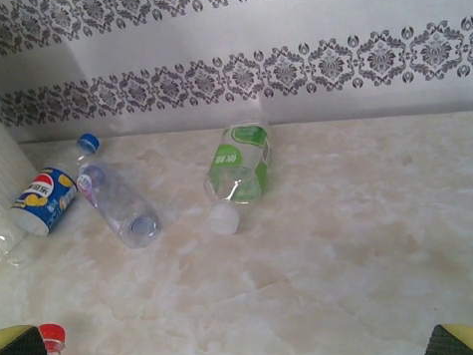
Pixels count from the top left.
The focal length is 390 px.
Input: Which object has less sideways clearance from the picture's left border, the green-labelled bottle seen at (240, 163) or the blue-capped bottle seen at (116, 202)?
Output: the blue-capped bottle
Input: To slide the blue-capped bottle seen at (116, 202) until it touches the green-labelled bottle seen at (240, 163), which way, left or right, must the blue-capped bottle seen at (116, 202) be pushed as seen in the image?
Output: right
